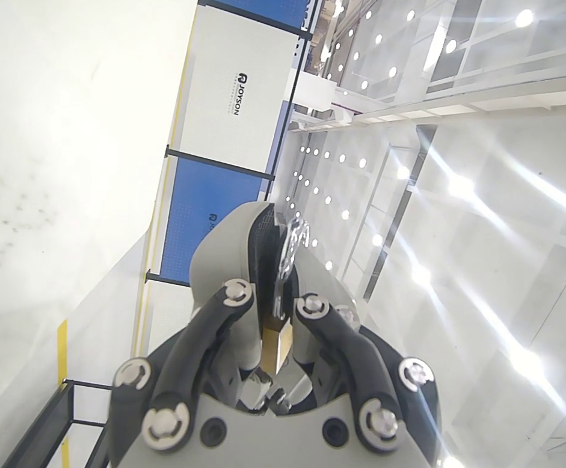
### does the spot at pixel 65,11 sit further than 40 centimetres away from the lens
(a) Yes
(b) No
(b)

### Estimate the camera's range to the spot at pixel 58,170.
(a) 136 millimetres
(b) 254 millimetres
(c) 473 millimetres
(b)

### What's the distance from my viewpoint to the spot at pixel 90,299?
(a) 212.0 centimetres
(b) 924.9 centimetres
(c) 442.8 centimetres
(a)

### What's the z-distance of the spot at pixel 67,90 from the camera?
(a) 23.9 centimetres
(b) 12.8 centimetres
(a)

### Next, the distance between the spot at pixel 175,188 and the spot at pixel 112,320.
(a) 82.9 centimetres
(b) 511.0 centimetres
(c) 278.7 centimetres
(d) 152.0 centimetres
(d)

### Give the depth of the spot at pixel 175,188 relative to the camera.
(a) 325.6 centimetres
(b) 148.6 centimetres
(a)

